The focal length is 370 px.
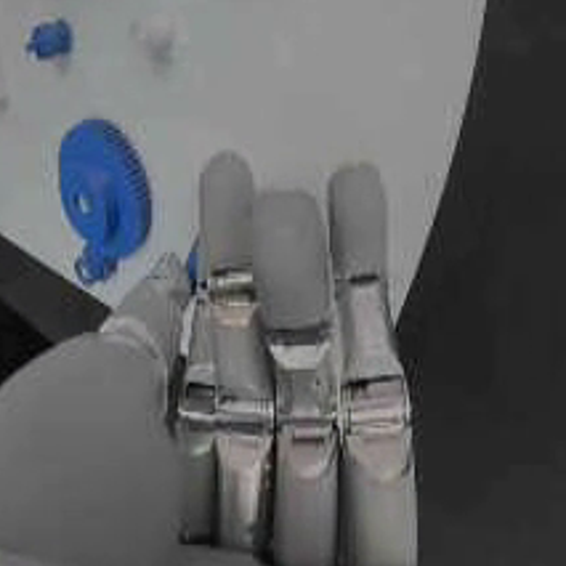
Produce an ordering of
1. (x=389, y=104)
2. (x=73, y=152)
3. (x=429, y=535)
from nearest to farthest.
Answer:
(x=389, y=104) → (x=73, y=152) → (x=429, y=535)

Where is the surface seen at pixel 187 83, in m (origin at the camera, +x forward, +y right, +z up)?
(0.125, -0.032, 0.060)

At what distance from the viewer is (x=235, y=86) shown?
0.12 meters

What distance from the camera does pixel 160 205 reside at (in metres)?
0.16

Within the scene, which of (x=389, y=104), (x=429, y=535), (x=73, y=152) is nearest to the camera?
(x=389, y=104)

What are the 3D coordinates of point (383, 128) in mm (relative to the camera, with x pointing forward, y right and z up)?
(110, 33, 38)

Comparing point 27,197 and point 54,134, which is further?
point 27,197

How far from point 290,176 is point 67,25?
113 mm

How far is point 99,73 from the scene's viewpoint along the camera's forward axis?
135 millimetres

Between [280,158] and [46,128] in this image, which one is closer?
[280,158]

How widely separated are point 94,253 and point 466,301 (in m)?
0.17

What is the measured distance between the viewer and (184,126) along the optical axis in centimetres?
13.4

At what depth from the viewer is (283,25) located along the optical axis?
10.5 cm

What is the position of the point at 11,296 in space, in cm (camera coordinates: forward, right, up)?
(30.9, -28.8, -0.6)

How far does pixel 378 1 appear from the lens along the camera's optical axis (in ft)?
0.31

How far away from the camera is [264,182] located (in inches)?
5.25

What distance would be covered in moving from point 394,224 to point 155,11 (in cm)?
10.3

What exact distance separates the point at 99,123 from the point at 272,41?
86mm

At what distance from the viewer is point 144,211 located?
0.506 ft

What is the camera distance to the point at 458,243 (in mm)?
119

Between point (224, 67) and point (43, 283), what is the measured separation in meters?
0.24

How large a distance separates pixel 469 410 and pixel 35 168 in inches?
10.00

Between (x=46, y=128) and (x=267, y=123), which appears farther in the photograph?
(x=46, y=128)
